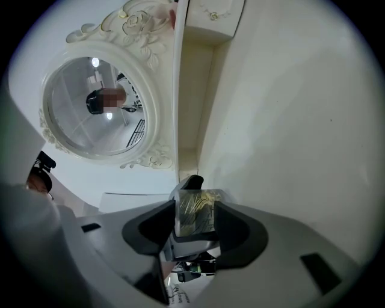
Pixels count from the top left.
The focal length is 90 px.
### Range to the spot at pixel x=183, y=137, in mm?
About 325 millimeters.

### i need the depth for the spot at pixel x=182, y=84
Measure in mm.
About 191 millimeters.

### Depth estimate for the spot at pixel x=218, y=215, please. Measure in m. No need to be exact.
About 0.08 meters.

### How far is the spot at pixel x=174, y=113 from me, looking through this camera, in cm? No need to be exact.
About 16 centimeters.

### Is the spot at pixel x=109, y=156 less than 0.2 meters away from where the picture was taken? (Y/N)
N.

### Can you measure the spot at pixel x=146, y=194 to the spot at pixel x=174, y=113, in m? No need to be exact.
About 1.10 meters.

